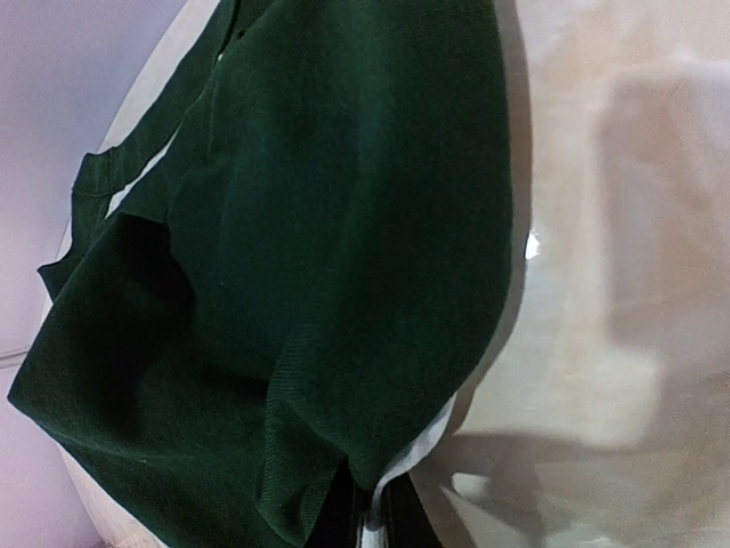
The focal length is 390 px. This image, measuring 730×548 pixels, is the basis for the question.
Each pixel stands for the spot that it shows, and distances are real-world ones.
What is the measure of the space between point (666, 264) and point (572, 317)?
0.023 m

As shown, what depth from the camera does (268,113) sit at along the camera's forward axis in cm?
9.6

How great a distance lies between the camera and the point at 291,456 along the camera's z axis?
0.290 feet

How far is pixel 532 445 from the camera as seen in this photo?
8.1 centimetres

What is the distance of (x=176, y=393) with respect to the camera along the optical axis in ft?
0.410

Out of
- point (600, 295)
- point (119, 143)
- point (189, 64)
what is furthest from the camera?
point (119, 143)

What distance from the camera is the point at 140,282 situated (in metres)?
0.140

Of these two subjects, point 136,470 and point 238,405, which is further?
point 136,470

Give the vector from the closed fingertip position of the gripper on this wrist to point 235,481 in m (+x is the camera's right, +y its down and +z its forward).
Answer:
(-0.049, 0.023, 0.029)

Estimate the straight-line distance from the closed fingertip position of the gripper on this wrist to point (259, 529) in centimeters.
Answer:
6.9

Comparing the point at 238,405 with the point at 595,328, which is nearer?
the point at 595,328

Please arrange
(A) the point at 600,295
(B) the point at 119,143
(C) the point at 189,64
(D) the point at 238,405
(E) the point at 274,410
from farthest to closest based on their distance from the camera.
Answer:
(B) the point at 119,143
(C) the point at 189,64
(D) the point at 238,405
(E) the point at 274,410
(A) the point at 600,295

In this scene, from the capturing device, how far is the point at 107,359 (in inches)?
5.19

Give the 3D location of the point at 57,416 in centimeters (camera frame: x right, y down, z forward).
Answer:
(-13.1, 6.1, 12.1)

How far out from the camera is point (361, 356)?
3.26 inches

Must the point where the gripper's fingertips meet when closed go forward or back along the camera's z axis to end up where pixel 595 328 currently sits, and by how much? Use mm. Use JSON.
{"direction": "back", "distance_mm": 22}

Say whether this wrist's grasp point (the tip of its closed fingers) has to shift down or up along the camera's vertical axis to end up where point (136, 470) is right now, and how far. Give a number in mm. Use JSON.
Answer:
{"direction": "down", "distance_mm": 41}

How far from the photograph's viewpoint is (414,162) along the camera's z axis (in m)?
0.076

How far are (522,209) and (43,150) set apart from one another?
0.944 ft

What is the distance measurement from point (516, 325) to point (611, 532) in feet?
0.205

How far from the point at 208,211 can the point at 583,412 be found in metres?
0.123

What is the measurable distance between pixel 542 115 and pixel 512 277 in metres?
0.035

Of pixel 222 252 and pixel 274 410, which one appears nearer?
pixel 274 410

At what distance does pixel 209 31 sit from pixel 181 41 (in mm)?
25

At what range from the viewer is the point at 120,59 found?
0.163m

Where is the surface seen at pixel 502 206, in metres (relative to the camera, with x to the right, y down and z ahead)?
(0.027, -0.013, 0.075)

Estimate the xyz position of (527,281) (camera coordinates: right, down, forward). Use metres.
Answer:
(0.034, 0.002, 0.078)
